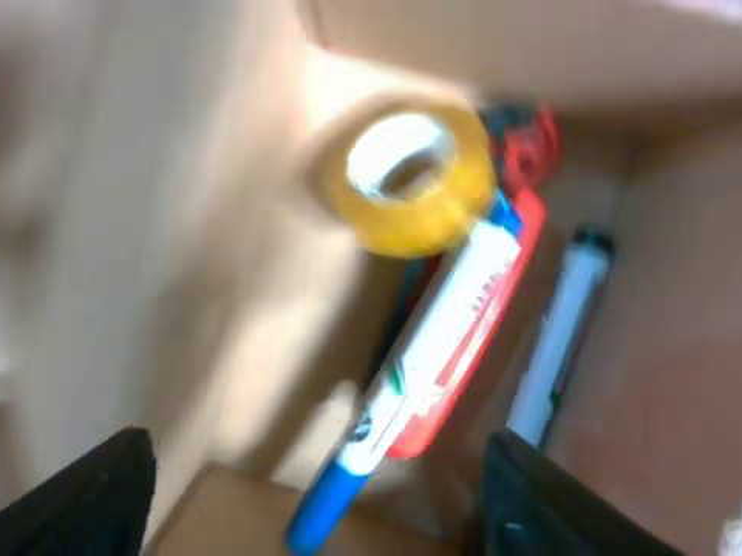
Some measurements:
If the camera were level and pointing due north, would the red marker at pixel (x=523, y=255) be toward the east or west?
East

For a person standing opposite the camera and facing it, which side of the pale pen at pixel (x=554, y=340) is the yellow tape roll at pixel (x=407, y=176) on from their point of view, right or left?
Right

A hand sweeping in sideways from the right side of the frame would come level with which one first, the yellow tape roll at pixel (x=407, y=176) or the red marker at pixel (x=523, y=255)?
The red marker

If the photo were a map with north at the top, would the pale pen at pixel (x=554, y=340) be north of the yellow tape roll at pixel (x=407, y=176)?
No

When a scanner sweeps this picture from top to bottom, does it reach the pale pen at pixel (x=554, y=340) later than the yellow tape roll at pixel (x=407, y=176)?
Yes

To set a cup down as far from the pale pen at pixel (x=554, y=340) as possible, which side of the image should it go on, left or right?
Left

